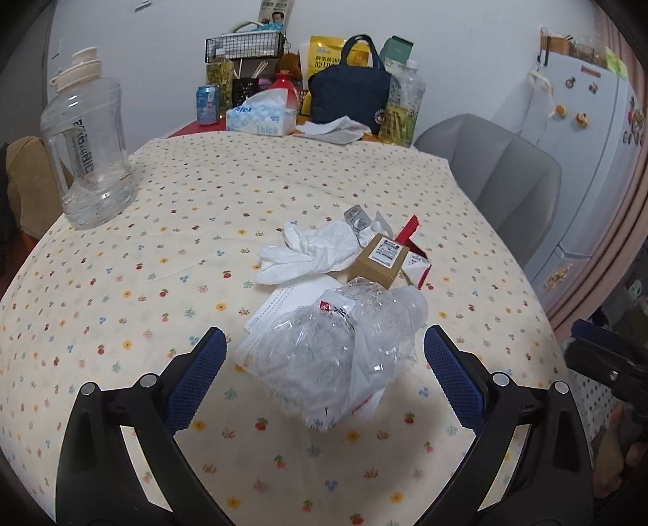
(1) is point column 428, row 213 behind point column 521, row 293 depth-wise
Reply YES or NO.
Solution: YES.
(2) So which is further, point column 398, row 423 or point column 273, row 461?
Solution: Point column 398, row 423.
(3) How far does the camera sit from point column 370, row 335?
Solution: 12.4 cm.
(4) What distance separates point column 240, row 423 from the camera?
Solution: 11.3 cm.
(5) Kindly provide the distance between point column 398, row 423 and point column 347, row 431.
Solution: 3.3 cm.
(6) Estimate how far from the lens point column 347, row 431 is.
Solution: 11.7 cm.
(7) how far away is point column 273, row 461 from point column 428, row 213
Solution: 32.3 cm.
